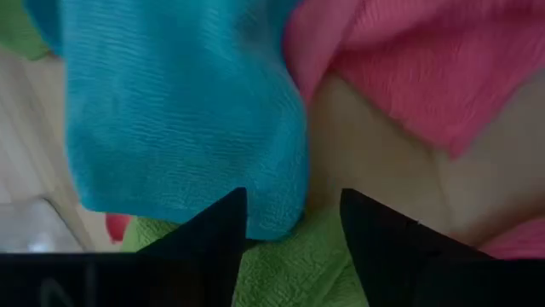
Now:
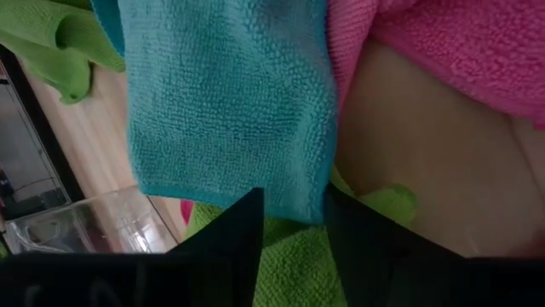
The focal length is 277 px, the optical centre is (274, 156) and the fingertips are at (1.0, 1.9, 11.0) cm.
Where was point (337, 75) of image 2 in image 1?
[302, 99]
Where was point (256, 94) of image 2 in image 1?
[232, 107]
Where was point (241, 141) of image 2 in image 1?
[211, 155]
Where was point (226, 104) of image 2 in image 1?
[198, 116]
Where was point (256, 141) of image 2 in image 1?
[228, 156]
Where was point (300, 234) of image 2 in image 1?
[257, 248]
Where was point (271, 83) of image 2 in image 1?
[248, 98]
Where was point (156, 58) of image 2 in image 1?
[118, 60]
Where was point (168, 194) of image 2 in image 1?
[122, 210]
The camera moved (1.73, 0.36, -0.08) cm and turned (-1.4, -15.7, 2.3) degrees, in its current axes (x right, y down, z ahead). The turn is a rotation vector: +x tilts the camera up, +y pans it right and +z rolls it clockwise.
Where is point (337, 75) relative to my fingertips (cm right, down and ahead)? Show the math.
Match in image 1: (302, 99)
Lens distortion: small
Corrected for the turn = (302, 99) rotated by (1.4, 15.7, -2.3) degrees = (381, 85)
Parallax in x = 381 − 337 = 44 px
Pixels from centre = 381 − 274 = 107 px
Depth = (focal length × move right − pixels from centre × move ahead) ÷ parallax = (277 × 1.73 − 107 × (-0.08)) ÷ 44 = (479.21 − (-8.56)) ÷ 44 = 487.77 ÷ 44 = 11.1 cm
Right of the camera = (x − centre x) × depth ÷ focal length = (337 − 274) × 11.1 ÷ 277 = 2.5 cm
Down from the camera = (y − centre y) × depth ÷ focal length = (75 − 156) × 11.1 ÷ 277 = -3.2 cm
Offset = (right, down, depth) − fingertips = (2.5, -3.2, 11.1) − (1.0, 1.9, 11.0) = (1.5, -5.1, 0.1) cm
Between the fingers? no
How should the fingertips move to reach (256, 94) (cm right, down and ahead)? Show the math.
Match in image 1: (232, 107)
Lens distortion: small
Corrected for the turn = (232, 107) rotated by (1.4, 15.7, -2.3) degrees = (306, 100)
Parallax in x = 306 − 256 = 50 px
Pixels from centre = 306 − 274 = 32 px
Depth = (focal length × move right − pixels from centre × move ahead) ÷ parallax = (277 × 1.73 − 32 × (-0.08)) ÷ 50 = (479.21 − (-2.56)) ÷ 50 = 481.77 ÷ 50 = 9.6 cm
Right of the camera = (x − centre x) × depth ÷ focal length = (256 − 274) × 9.6 ÷ 277 = -0.6 cm
Down from the camera = (y − centre y) × depth ÷ focal length = (94 − 156) × 9.6 ÷ 277 = -2.1 cm
Offset = (right, down, depth) − fingertips = (-0.6, -2.1, 9.6) − (1.0, 1.9, 11.0) = (-1.6, -4.0, -1.4) cm
Between the fingers? no
